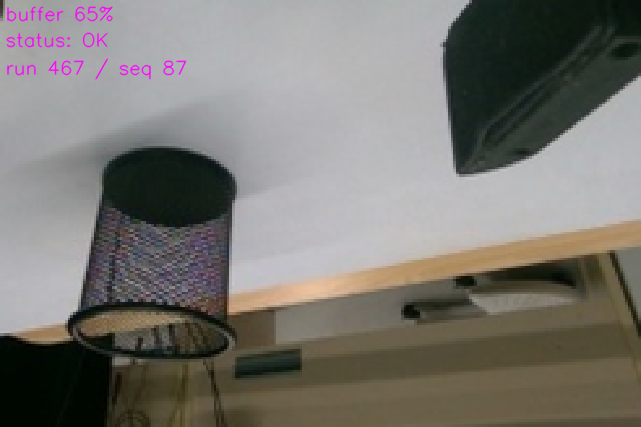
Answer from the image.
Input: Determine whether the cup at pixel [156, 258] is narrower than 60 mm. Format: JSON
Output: {"estimate": false}
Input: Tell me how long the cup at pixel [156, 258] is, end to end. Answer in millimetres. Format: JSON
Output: {"estimate_mm": 127}
